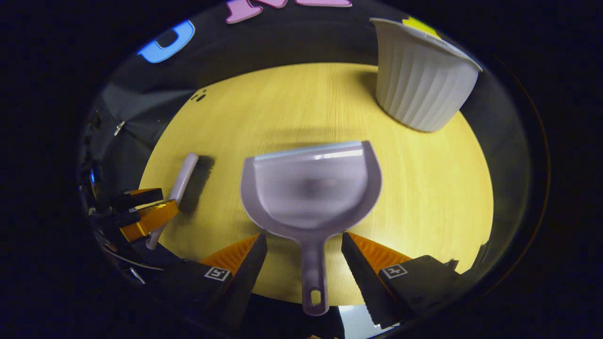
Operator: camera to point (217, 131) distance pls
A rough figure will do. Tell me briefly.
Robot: It's roughly 302 mm from the lens.
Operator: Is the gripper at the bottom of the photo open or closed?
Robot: Open
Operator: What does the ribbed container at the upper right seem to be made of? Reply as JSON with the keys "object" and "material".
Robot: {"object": "ribbed container", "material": "plastic"}
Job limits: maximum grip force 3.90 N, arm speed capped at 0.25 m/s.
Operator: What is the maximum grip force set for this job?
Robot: The maximum grip force is 3.90 N.
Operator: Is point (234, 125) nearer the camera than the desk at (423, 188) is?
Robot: No
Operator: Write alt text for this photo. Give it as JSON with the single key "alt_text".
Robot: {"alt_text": "Fisheye view of a dustpan between gripper fingers over a light wooden surface, with a pale ribbed container nearby."}
